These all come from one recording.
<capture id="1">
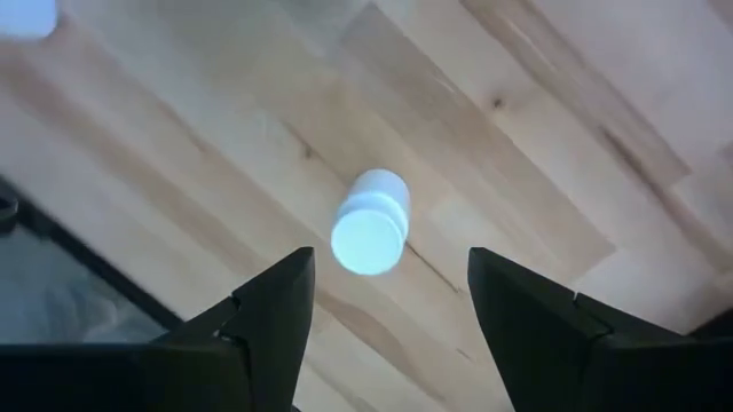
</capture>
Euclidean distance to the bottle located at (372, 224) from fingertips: 7 centimetres.
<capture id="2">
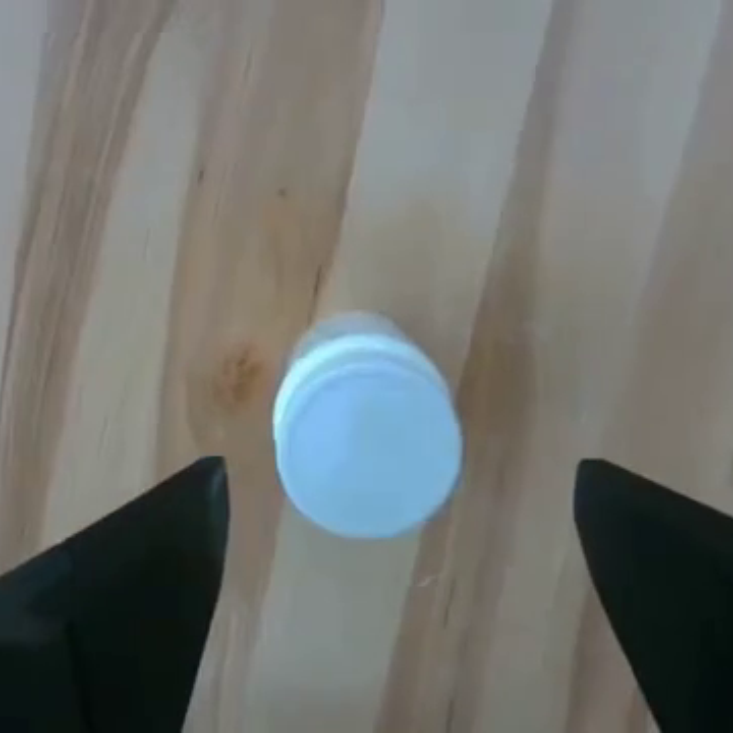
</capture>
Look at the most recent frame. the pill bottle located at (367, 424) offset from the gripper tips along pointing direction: 1 centimetre.
